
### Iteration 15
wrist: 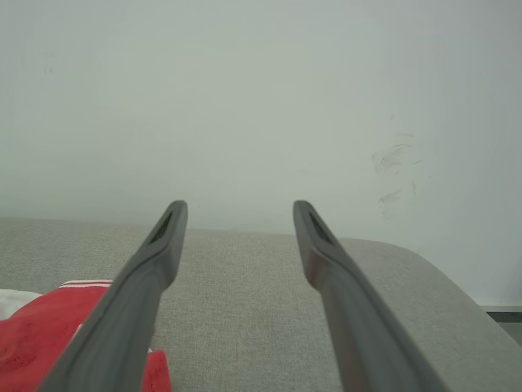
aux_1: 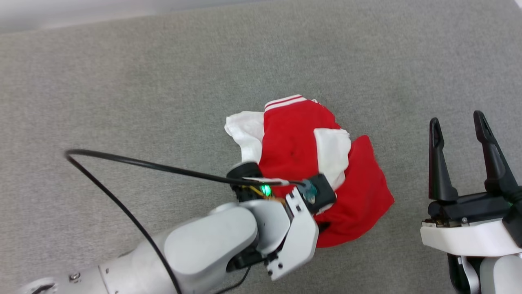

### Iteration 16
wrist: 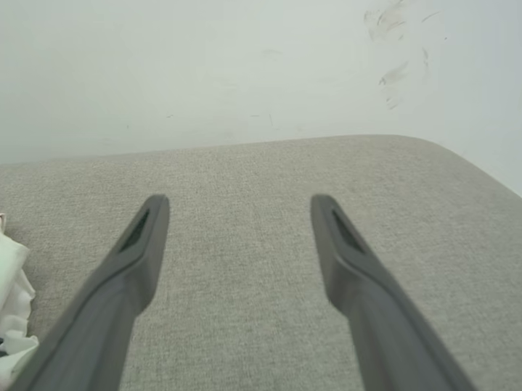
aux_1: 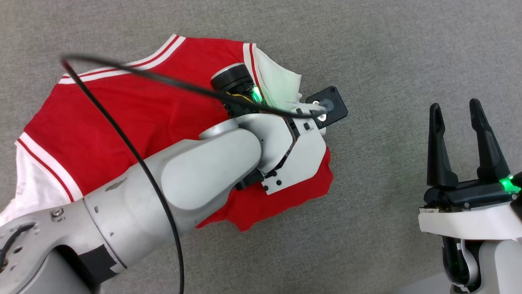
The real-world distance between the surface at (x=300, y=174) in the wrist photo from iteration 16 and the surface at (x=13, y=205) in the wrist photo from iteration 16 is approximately 26.5 cm.
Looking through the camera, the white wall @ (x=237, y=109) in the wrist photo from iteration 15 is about 54.6 cm away.
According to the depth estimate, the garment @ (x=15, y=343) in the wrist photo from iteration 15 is 16.6 cm from the camera.
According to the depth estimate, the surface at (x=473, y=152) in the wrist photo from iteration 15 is 61.5 cm from the camera.
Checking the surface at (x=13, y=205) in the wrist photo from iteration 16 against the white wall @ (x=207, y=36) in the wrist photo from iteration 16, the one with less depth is the surface at (x=13, y=205) in the wrist photo from iteration 16.
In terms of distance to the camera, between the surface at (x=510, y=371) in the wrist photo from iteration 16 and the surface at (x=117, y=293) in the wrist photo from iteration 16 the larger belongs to the surface at (x=510, y=371) in the wrist photo from iteration 16.
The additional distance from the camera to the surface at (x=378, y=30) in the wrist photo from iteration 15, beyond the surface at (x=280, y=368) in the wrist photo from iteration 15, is 28.2 cm.
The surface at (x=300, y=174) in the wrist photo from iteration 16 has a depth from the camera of 35.0 cm.
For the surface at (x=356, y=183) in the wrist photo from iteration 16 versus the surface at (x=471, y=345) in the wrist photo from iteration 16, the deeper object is the surface at (x=356, y=183) in the wrist photo from iteration 16.
